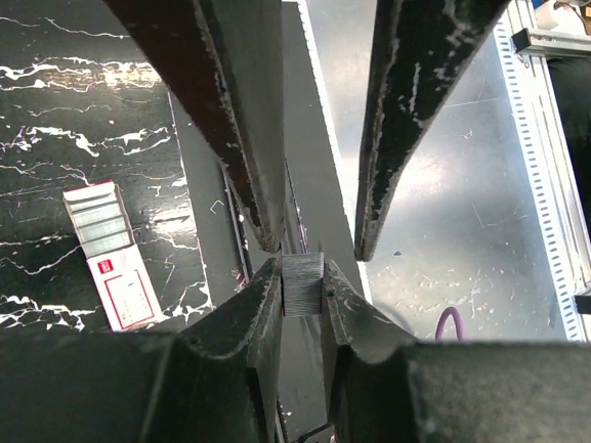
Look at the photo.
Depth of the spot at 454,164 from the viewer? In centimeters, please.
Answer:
52.7cm
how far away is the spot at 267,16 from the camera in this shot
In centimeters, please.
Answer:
9.1cm
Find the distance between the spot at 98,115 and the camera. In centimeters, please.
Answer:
34.6cm
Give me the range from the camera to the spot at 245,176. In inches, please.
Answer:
3.7in
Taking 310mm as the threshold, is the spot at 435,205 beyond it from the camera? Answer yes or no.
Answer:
yes
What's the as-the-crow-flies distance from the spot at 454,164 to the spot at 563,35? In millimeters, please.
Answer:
370mm
